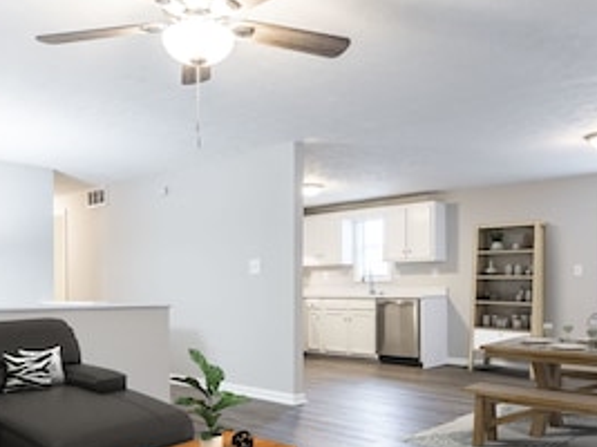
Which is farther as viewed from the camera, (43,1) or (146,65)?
(146,65)

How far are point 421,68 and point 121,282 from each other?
5.01 meters

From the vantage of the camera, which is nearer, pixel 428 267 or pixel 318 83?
pixel 318 83

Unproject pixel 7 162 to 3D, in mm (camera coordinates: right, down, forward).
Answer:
(-3144, -636, 6351)

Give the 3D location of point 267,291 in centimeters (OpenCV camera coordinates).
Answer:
(-33, 68, 573)

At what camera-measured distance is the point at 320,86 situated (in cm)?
408

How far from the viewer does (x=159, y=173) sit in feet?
22.7

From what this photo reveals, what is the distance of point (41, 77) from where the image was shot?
3.80 metres

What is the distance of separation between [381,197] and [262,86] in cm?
509

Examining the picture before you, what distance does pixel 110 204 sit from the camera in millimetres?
7658

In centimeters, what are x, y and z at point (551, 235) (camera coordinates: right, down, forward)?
(302, 20, 756)

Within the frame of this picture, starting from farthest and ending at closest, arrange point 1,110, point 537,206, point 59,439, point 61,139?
point 537,206
point 61,139
point 1,110
point 59,439

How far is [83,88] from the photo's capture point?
13.2 ft

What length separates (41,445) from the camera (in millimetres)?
2751

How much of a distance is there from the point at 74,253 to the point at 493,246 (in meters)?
5.72

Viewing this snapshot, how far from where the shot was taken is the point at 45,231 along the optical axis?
670 centimetres

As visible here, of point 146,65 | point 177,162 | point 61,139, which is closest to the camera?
point 146,65

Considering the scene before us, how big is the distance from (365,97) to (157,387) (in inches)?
123

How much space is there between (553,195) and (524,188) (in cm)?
37

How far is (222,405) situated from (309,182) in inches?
205

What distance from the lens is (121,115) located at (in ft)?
15.3

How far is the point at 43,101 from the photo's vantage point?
4.30 meters

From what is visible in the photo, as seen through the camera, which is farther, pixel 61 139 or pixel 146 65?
pixel 61 139
